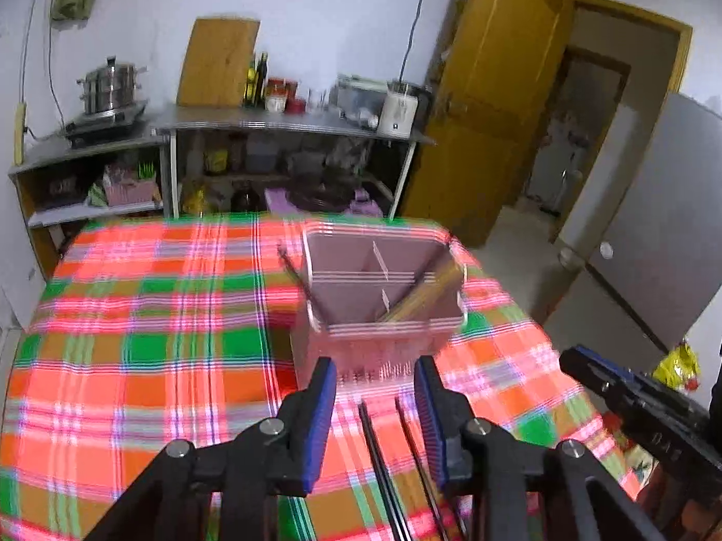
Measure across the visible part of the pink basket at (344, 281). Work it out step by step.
Actual span ≈ 15.4 cm
Opposite edges: (377, 381), (381, 225)
Span in pixels = sqrt((381 - 377)^2 + (381 - 225)^2) = 156 px
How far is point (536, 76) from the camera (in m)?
1.370
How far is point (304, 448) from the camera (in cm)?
7.3
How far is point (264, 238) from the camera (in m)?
0.489
